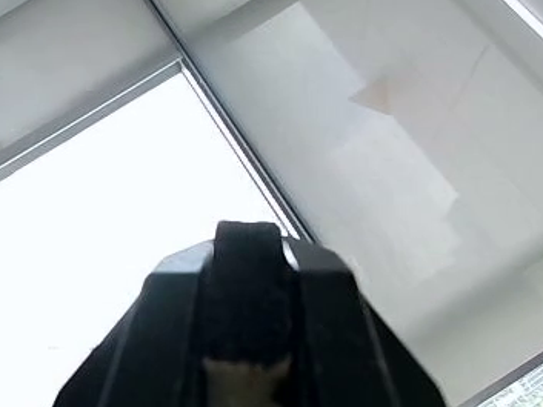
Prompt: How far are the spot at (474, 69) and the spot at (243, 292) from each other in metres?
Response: roughly 1.94 metres

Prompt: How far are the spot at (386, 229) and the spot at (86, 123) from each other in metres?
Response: roughly 1.24 metres

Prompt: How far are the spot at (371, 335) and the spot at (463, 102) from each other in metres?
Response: roughly 1.86 metres

